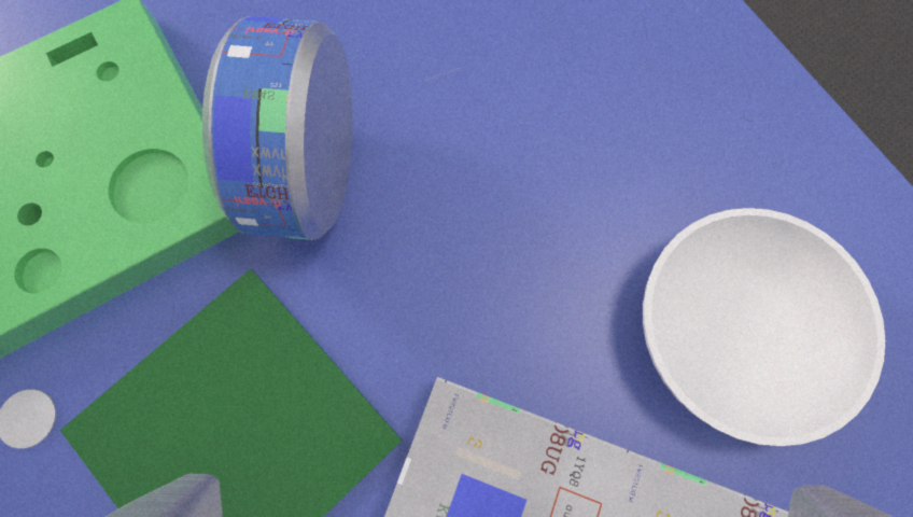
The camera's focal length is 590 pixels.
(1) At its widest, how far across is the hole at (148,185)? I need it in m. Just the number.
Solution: 0.035
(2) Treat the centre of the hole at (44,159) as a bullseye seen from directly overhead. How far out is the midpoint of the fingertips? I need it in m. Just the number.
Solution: 0.228
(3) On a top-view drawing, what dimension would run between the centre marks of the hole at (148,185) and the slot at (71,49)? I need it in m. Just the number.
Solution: 0.081
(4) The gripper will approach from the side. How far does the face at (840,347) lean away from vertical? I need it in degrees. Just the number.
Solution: 40
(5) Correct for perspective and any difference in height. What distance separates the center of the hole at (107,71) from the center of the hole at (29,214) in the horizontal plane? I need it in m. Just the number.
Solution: 0.073
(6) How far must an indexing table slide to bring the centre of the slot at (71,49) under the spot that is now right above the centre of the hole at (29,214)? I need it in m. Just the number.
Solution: 0.081
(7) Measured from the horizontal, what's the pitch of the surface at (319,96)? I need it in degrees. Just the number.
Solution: 90
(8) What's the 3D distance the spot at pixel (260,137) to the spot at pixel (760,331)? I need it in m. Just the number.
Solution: 0.218
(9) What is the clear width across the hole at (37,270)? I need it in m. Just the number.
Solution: 0.020
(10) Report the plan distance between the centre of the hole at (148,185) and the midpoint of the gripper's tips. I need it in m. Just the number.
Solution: 0.182
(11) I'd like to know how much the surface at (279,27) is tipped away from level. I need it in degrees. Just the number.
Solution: 34
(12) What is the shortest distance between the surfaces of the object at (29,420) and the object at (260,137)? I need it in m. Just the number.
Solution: 0.113
